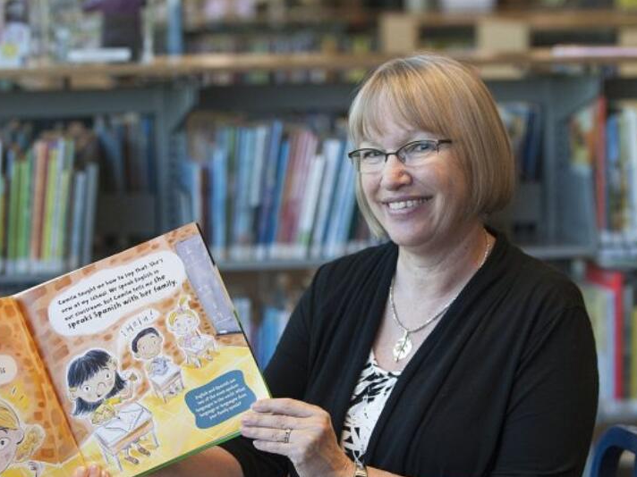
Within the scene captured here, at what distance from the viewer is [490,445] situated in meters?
1.95

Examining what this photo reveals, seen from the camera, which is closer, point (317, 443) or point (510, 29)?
point (317, 443)

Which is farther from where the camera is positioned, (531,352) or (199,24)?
(199,24)

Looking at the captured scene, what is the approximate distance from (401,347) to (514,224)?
2.05 m

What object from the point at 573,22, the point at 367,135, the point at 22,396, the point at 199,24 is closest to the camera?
the point at 22,396

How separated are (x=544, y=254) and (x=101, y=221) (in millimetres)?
1317

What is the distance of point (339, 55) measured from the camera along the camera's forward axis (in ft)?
13.1

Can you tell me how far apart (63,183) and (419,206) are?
6.02 ft

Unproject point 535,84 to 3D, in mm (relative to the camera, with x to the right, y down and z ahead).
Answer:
(674, -479, 4059)

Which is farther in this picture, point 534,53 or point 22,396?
point 534,53

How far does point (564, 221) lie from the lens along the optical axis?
4.06m

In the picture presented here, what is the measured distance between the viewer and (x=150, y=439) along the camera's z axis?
5.76 ft

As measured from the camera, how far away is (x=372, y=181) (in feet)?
6.81

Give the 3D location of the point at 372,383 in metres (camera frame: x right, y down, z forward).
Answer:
(0.09, 0.24, 2.12)

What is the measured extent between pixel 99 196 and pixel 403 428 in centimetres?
206

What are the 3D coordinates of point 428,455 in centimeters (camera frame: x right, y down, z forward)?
(17, 33, 197)

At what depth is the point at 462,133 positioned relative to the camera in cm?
204

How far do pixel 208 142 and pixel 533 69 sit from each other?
129 cm

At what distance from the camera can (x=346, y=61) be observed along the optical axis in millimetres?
3872

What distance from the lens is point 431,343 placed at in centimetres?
204

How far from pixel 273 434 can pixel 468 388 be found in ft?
1.17

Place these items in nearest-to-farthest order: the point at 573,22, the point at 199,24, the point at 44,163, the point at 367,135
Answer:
the point at 367,135 < the point at 44,163 < the point at 573,22 < the point at 199,24

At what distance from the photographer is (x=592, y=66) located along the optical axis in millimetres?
4162
